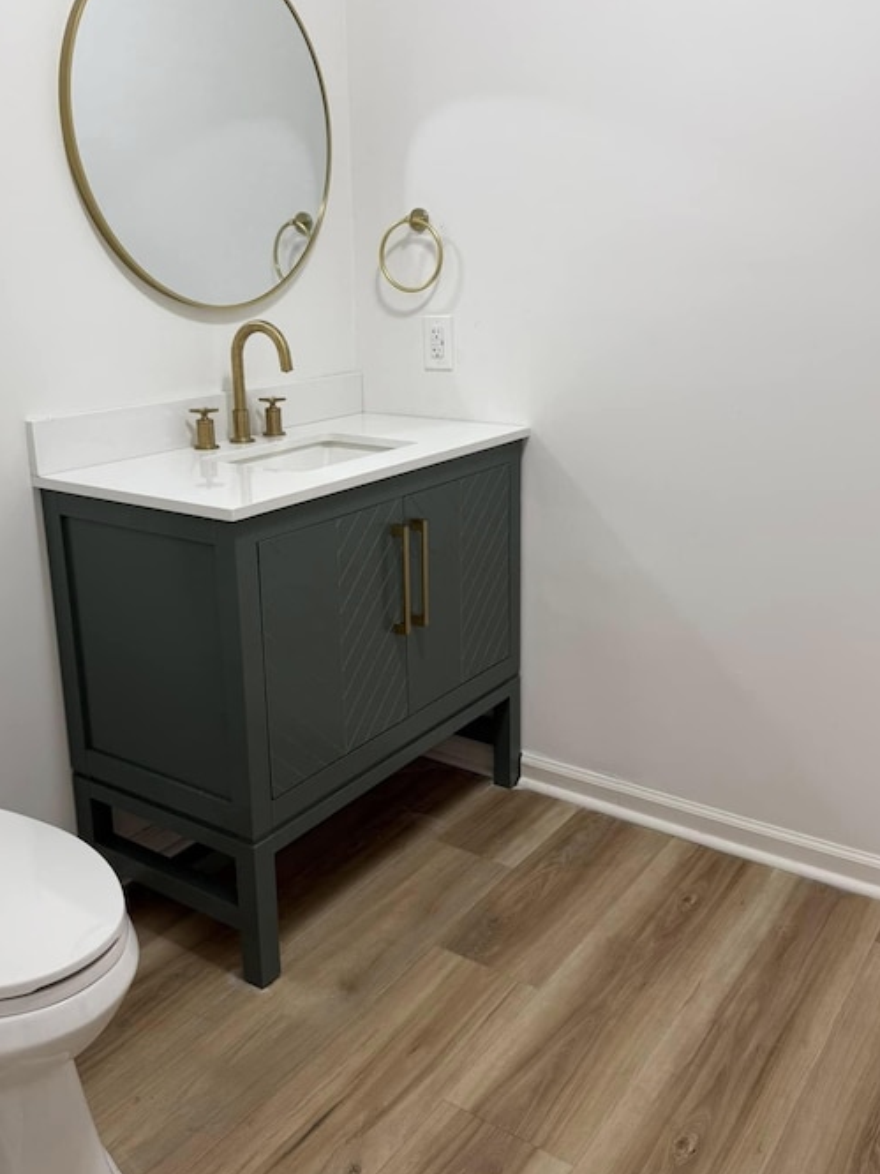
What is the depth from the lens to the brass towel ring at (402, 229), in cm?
237.3
